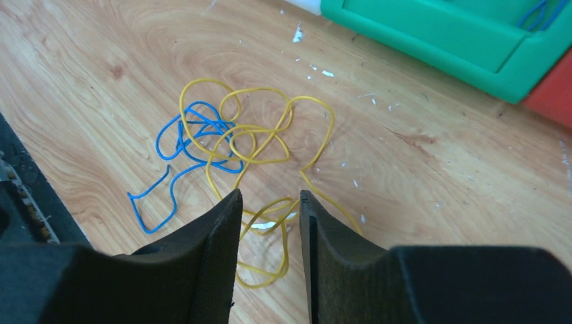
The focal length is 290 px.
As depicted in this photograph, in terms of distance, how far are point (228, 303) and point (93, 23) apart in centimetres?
32.8

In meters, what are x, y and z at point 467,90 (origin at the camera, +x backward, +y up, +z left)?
(-0.171, 0.042, -0.109)

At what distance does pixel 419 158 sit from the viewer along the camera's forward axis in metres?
0.169

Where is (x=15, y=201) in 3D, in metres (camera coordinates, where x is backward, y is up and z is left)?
(-0.270, -0.039, 0.251)

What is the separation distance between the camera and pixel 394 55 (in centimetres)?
19.0

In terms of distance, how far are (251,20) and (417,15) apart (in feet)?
0.444

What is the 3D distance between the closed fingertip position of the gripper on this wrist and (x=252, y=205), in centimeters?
4.8

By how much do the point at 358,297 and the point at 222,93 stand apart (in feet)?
0.658

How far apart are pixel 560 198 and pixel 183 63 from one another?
26.6 centimetres

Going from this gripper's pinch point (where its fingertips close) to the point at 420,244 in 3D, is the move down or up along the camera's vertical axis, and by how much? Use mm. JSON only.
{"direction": "down", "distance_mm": 26}

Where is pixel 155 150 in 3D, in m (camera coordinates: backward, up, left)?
(-0.231, 0.008, 0.102)

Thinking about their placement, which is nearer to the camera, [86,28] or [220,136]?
[220,136]

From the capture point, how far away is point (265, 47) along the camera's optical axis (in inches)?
8.82

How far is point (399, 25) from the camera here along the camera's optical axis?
0.155 metres

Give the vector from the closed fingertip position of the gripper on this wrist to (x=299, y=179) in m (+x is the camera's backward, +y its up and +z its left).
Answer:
(-0.039, 0.007, -0.016)

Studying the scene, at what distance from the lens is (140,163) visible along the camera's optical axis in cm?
23.1

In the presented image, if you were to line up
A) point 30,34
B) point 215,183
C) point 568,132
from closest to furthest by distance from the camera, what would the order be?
point 568,132 → point 215,183 → point 30,34

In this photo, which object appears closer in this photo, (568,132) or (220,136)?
(568,132)

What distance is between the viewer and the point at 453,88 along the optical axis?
0.174 metres

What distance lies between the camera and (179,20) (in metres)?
0.261

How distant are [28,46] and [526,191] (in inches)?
18.62

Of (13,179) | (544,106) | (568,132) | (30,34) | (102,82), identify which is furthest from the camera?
(30,34)

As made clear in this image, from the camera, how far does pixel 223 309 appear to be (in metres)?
0.099

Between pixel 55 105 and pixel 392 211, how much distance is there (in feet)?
1.057

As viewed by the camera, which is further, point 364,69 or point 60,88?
point 60,88

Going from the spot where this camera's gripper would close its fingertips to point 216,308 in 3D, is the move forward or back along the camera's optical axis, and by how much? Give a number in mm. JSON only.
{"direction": "back", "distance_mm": 61}

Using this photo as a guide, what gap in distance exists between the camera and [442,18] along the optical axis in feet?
0.464
